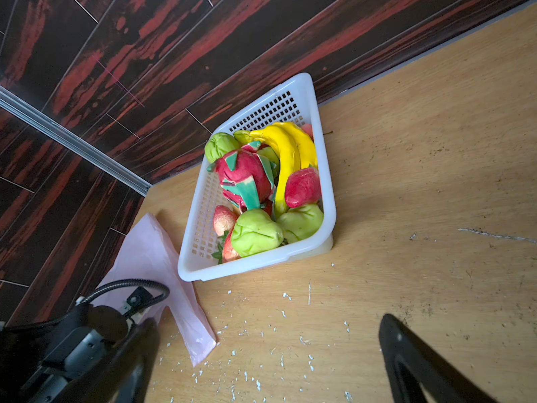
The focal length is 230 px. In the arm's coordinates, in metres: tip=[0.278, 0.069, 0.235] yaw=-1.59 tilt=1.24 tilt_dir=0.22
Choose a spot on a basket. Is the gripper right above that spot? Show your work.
Basket: pixel (250, 265)
Where the gripper would land: (383, 370)
Gap right in the picture ≈ -0.101 m
Gap up in the picture ≈ 0.096 m
Picture right, in the arm's axes = (cos(yaw), sin(yaw)) = (cos(-1.59), sin(-1.59)) = (-0.019, -1.000)
Picture up, in the arm's axes = (-sin(yaw), cos(yaw)) = (1.000, -0.019)
Move = gap right · picture right + gap up · picture up = -0.101 · (-0.019, -1.000) + 0.096 · (1.000, -0.019) = (0.098, 0.099) m
New position = tip + move = (0.278, 0.069) + (0.098, 0.099) = (0.376, 0.168) m
Length of the move = √(0.098² + 0.099²) = 0.139 m
Lined up (within 0.02 m)? 0.139 ≥ 0.02, so no
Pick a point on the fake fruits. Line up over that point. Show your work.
Fake fruits: pixel (244, 178)
Where the gripper would land: (383, 370)
Gap right in the picture ≈ -0.108 m
Gap up in the picture ≈ 0.228 m
Picture right, in the arm's axes = (cos(yaw), sin(yaw)) = (cos(-1.59), sin(-1.59)) = (-0.019, -1.000)
Picture up, in the arm's axes = (-sin(yaw), cos(yaw)) = (1.000, -0.019)
Move = gap right · picture right + gap up · picture up = -0.108 · (-0.019, -1.000) + 0.228 · (1.000, -0.019) = (0.230, 0.104) m
New position = tip + move = (0.278, 0.069) + (0.230, 0.104) = (0.508, 0.173) m
Length of the move = √(0.230² + 0.104²) = 0.252 m
Lined up before moving (within 0.02 m)? 0.252 ≥ 0.02, so no
